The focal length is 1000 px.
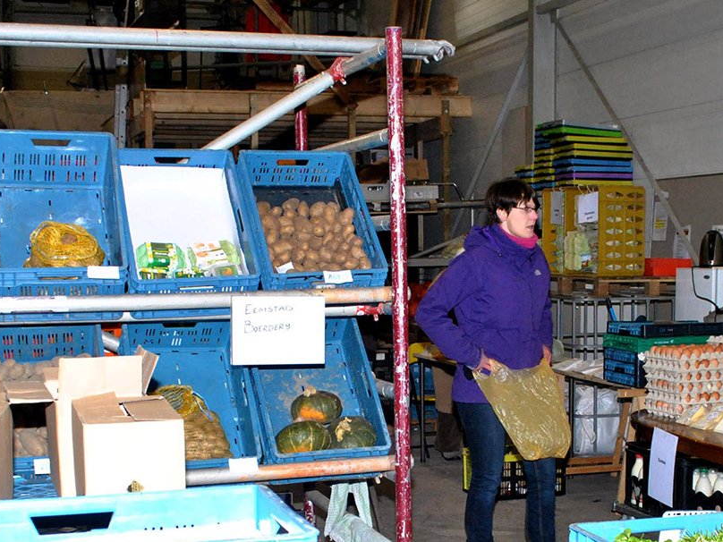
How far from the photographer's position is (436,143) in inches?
451

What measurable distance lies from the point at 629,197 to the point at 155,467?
6.08 meters

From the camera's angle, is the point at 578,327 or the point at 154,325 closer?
the point at 154,325

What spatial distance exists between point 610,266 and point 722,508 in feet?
10.6

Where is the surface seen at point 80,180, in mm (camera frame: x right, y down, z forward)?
(-1036, -335, 3667)

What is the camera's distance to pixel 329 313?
3.35 metres

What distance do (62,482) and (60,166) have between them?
141 cm

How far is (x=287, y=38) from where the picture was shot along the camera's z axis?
319 cm

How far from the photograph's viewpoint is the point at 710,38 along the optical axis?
7223 mm

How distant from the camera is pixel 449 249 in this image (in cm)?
918

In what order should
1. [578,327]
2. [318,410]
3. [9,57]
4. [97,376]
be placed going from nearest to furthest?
[97,376]
[318,410]
[578,327]
[9,57]

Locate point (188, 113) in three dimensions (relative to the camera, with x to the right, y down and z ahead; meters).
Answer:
(-1.55, -1.41, 8.91)

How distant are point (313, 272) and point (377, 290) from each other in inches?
8.8

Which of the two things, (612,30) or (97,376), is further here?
(612,30)

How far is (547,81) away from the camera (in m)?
9.23

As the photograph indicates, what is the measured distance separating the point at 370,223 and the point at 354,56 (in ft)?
2.32

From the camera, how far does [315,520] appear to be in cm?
509

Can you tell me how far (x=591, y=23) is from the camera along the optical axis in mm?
8633

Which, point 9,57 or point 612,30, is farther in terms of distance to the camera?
point 9,57

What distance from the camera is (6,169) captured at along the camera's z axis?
3550 millimetres

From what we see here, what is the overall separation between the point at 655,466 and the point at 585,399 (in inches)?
92.8

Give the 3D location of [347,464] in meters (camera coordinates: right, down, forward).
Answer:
(-0.05, 0.63, 3.26)

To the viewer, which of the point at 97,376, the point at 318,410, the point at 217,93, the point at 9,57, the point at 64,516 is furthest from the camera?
the point at 9,57
